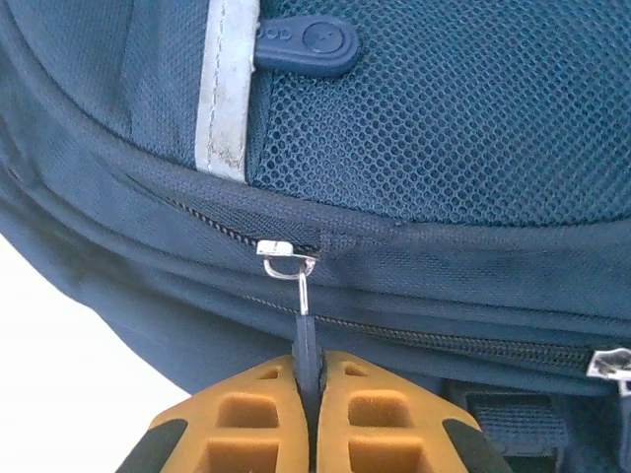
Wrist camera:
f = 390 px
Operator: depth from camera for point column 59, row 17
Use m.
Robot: 0.088m.
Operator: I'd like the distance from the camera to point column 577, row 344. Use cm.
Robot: Estimated at 10.1cm.
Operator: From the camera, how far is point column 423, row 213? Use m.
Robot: Looks like 0.083m.
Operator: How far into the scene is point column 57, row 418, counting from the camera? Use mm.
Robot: Looks like 146mm.
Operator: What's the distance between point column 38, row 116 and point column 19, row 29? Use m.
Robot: Best guess: 0.022m.
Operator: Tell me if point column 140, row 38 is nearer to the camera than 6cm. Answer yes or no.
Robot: No
